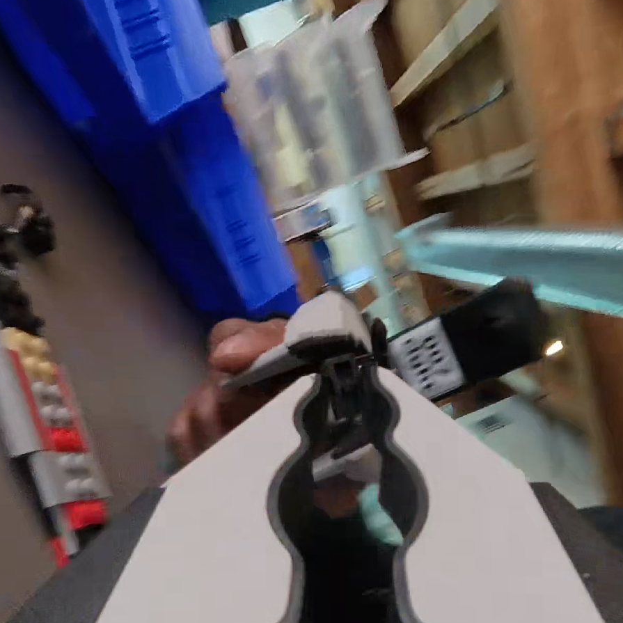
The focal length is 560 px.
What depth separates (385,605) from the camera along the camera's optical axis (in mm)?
320

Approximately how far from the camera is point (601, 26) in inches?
150.06

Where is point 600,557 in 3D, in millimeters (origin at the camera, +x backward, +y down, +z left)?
(-72, 36, -42)

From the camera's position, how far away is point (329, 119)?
186.9 cm

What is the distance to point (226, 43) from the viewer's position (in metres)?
1.892

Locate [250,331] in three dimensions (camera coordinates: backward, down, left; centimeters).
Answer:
(-22.7, 1.1, 2.3)

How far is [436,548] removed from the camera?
0.076 m

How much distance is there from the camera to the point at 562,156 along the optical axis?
3.887m

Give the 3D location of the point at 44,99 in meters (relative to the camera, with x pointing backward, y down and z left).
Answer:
(-0.359, -0.109, 0.146)

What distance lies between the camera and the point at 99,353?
26.9 cm

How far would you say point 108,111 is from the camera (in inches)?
14.18

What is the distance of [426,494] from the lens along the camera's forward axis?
0.087m
